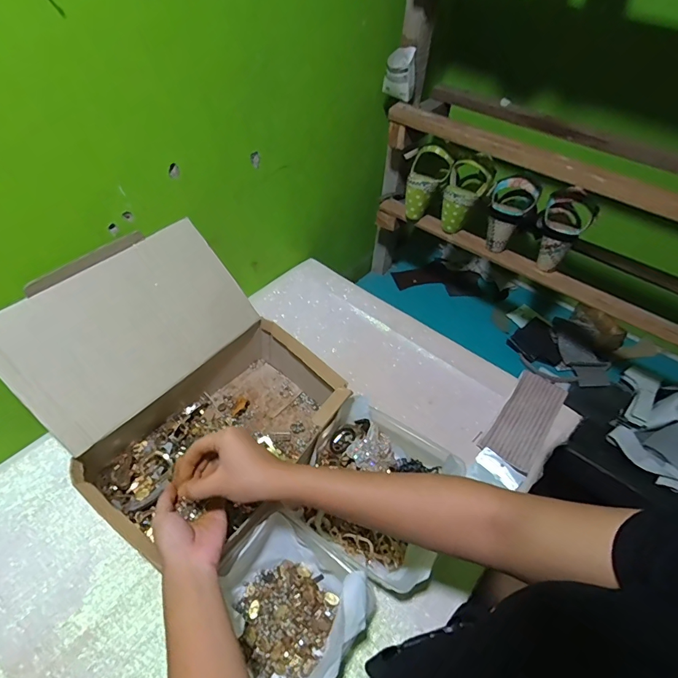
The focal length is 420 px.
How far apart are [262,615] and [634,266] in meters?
0.92

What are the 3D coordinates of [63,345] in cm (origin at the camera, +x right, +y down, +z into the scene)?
(-35.1, 0.8, 53.8)

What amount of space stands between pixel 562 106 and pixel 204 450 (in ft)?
3.79

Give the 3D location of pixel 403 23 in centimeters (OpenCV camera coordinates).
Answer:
(11.8, -58.2, 77.9)

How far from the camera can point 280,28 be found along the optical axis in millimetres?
629

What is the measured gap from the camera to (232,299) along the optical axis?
25.74 inches

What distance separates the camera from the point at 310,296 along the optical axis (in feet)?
2.89

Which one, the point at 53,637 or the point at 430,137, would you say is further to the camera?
the point at 430,137

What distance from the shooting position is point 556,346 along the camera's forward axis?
0.99 metres

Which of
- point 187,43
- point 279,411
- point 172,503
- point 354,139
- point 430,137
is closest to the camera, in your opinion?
point 172,503

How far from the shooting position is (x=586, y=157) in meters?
0.81

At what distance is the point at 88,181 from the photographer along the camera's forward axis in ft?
1.67

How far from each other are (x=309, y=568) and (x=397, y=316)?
1.573 feet

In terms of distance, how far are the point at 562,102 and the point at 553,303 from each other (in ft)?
1.62

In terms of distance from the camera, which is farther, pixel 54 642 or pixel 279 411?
pixel 279 411

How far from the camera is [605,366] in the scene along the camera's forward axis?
0.97 metres

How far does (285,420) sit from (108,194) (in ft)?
1.32

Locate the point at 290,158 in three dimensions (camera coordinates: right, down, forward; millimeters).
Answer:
(-90, -338, 788)

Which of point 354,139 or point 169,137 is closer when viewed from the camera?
point 169,137

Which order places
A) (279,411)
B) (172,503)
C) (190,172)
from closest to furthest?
(172,503)
(190,172)
(279,411)

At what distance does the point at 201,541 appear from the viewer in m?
0.43

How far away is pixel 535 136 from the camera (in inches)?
33.25

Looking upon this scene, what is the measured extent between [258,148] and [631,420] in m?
0.88
